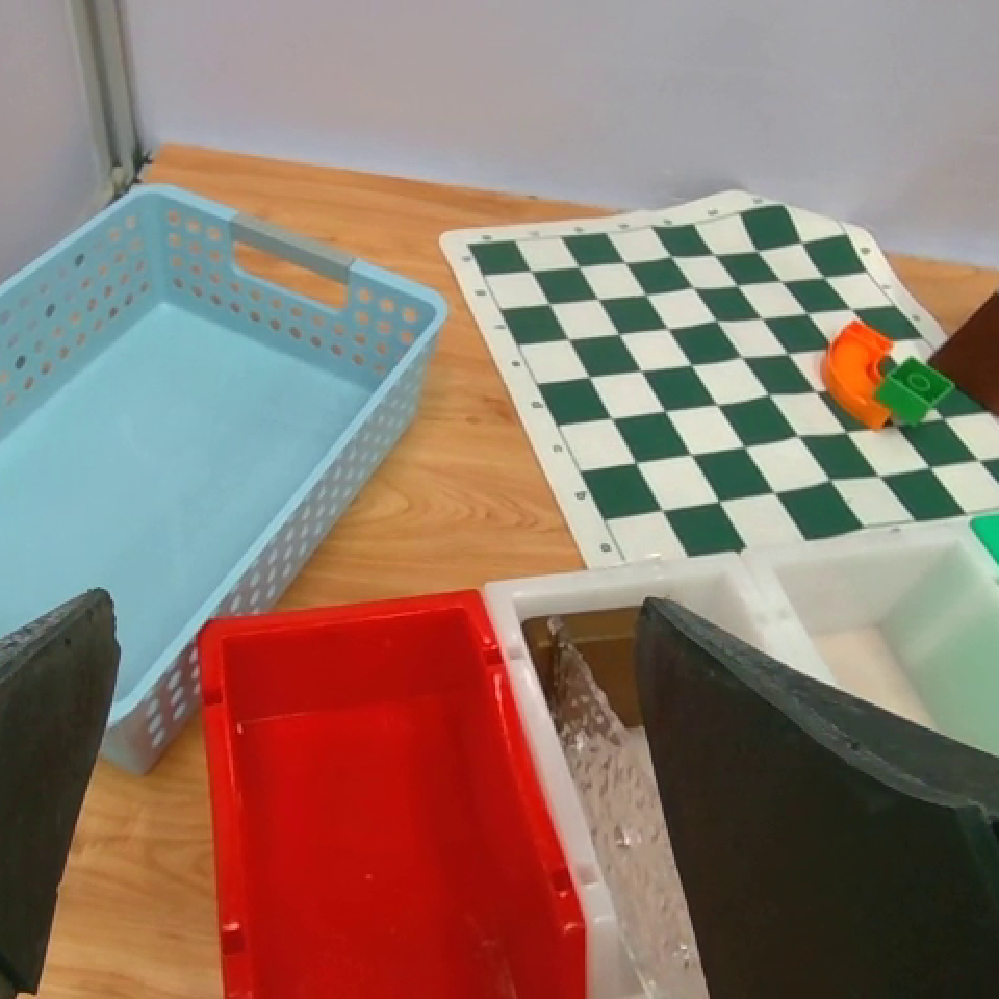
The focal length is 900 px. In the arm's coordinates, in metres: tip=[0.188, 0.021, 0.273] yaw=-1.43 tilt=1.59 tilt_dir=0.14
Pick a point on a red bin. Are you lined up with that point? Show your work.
Red bin: at (392, 833)
Where the gripper would land if it went straight down: (336, 982)
Gap right in the picture ~ 0.023 m
Gap up in the picture ~ 0.059 m
Picture right, in the arm's axes = (cos(yaw), sin(yaw)) = (cos(-1.43), sin(-1.43)) = (0.140, -0.990)
Picture up, in the arm's axes = (-sin(yaw), cos(yaw)) = (0.990, 0.140)
Move = gap right * picture right + gap up * picture up = 0.023 * (0.140, -0.990) + 0.059 * (0.990, 0.140) = (0.062, -0.015) m
Goal = tip + move = (0.188, 0.021) + (0.062, -0.015) = (0.250, 0.006) m
Length of the move = sqrt(0.062**2 + (-0.015)**2) = 0.064 m
Lined up (within 0.02 m)? 0.064 >= 0.02, so no
